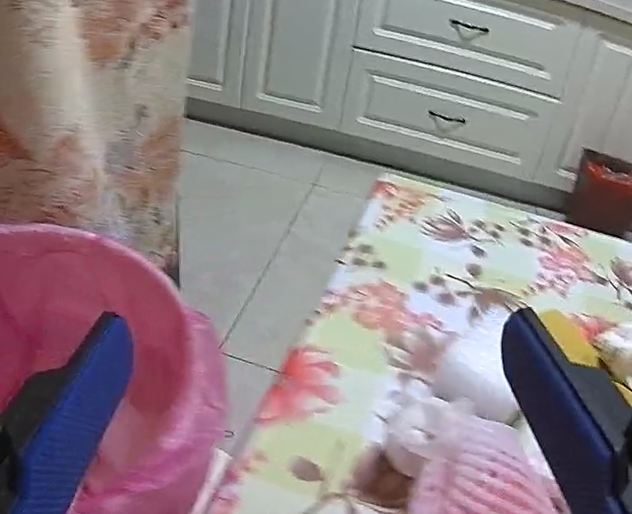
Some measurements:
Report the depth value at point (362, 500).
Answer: 0.295 m
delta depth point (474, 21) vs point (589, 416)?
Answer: 1.413 m
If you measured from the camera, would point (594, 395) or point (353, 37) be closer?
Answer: point (594, 395)
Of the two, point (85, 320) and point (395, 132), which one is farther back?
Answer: point (395, 132)
